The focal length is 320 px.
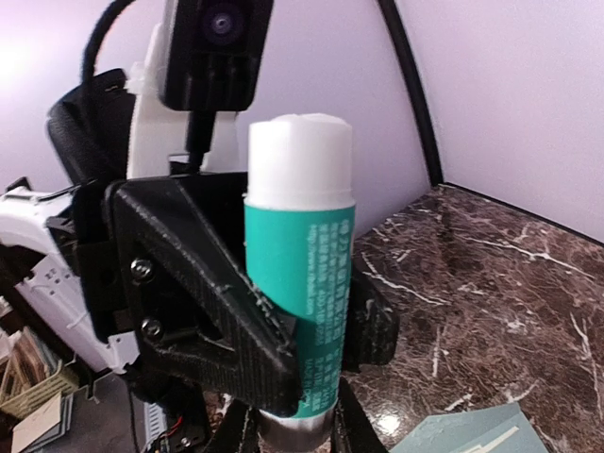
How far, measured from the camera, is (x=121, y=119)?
0.510 ft

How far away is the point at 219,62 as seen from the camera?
0.099 metres

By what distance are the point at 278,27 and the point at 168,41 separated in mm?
555

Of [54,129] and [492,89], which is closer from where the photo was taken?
[54,129]

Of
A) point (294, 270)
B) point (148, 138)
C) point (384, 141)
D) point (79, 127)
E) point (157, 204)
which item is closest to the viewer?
point (294, 270)

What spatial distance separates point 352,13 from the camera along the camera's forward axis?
1.921ft

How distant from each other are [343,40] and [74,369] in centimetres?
95.3

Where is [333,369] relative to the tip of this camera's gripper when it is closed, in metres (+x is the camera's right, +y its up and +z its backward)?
(0.009, 0.019, 0.024)

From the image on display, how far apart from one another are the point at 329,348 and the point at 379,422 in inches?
14.92

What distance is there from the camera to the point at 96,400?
0.553 meters

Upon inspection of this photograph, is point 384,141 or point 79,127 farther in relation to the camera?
point 384,141

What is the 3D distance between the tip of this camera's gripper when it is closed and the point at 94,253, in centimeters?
8.6

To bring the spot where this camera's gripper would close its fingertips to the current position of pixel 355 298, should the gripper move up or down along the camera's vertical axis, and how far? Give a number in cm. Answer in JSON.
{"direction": "up", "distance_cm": 3.4}

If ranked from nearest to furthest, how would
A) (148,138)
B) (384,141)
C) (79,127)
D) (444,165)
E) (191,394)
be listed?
(148,138), (79,127), (191,394), (384,141), (444,165)

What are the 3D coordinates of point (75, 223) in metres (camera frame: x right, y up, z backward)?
(-0.079, 0.001, -0.100)

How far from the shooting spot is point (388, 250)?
2.085 ft

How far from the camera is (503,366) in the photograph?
33.8 cm

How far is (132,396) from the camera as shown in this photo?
53.6cm

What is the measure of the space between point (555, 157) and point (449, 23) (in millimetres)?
326

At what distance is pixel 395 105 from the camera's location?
27.47 inches

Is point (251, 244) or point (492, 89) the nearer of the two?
point (251, 244)

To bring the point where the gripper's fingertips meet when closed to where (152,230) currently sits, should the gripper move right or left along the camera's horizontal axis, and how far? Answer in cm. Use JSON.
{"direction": "left", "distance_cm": 3.8}

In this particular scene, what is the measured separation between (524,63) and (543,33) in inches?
2.80

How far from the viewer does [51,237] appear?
21.0cm

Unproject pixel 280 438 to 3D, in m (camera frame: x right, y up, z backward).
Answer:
(-0.003, -0.047, -0.062)

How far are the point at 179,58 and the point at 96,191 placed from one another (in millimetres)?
58

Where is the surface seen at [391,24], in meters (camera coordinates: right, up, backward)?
(0.222, 0.460, -0.611)
